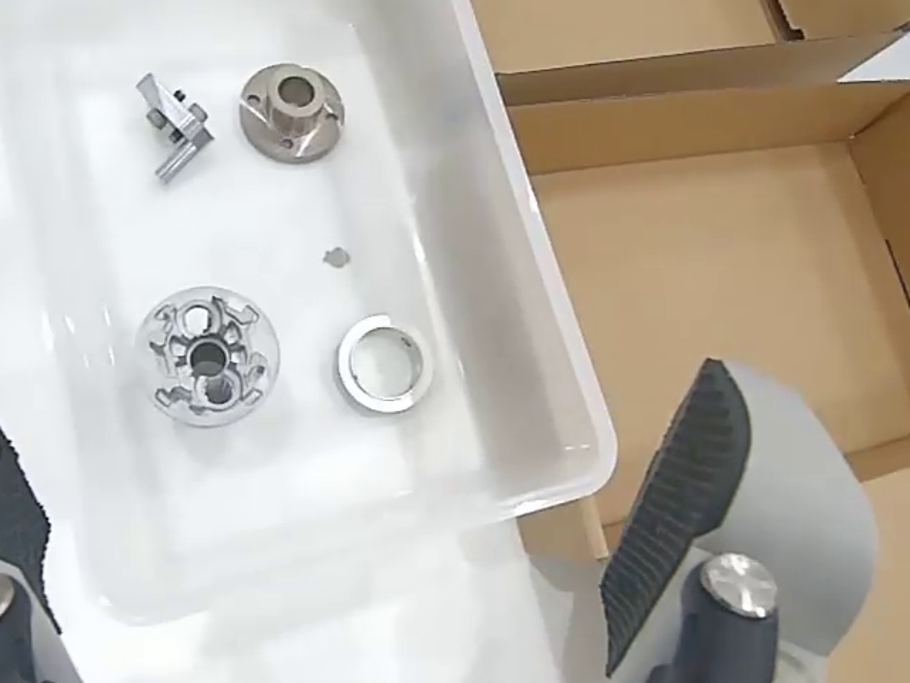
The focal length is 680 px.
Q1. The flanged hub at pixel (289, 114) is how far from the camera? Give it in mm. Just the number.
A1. 346

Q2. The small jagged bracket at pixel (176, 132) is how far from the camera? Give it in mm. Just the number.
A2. 342

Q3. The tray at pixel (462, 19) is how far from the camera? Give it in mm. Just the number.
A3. 295

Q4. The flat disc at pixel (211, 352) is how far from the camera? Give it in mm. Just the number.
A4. 283

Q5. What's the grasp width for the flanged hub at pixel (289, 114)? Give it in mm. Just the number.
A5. 55

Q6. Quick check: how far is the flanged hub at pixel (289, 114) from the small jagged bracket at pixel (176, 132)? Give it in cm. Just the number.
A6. 5.8

